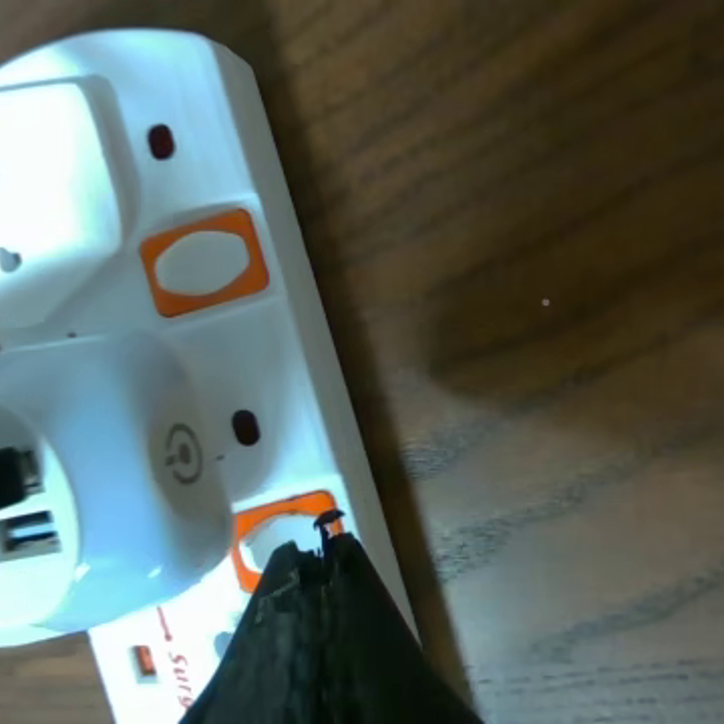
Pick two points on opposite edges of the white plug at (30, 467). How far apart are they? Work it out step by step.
Real span ~ 4.5 cm
Endpoints: (1, 353), (72, 630)
Apparent span = sqrt((72 - 1)**2 + (630 - 353)**2) = 286 px
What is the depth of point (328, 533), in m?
0.122
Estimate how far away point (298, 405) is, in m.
0.121
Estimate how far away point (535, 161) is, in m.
0.118
